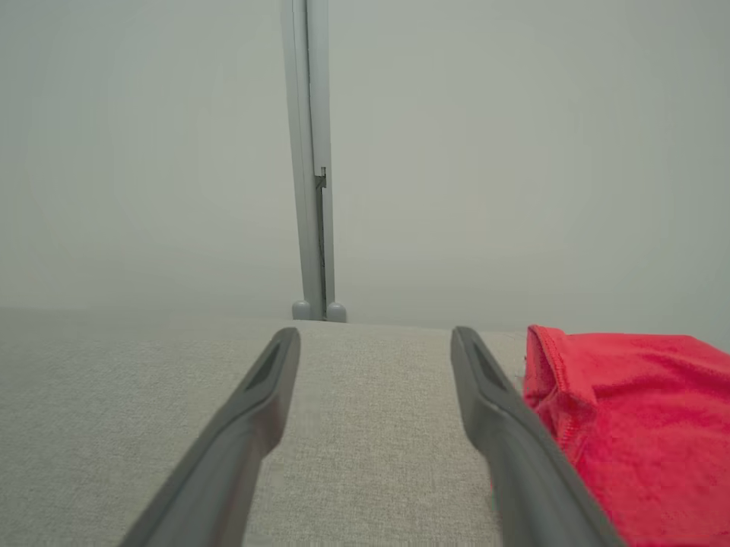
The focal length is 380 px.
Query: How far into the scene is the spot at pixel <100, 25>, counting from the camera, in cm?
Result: 64.6
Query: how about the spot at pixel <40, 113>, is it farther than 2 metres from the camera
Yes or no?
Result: no
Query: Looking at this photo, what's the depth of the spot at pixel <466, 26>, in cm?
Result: 59.1
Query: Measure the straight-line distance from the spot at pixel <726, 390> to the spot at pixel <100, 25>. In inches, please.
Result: 36.7
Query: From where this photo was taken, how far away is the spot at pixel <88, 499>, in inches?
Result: 8.2
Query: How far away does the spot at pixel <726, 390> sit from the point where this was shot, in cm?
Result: 21.4
